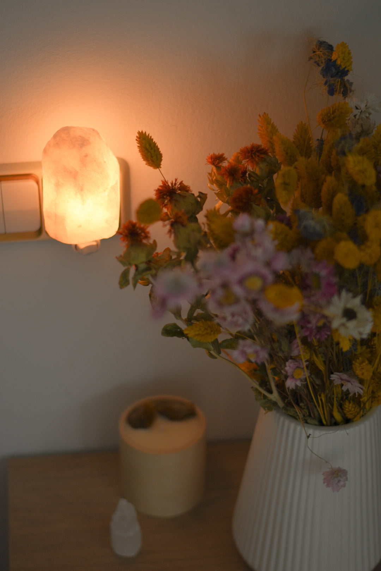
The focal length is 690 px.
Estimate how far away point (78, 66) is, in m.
0.605
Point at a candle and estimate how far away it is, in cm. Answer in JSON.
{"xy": [162, 454], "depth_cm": 63.0}
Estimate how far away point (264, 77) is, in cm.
62.7
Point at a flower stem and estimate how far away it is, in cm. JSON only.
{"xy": [254, 382], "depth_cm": 54.2}
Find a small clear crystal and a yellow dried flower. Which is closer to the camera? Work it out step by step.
Small clear crystal: pixel (126, 530), depth ≈ 60.9 cm
Yellow dried flower: pixel (310, 182), depth ≈ 49.6 cm
Comparison: 49.6 < 60.9
Answer: yellow dried flower
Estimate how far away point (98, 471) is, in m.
0.713
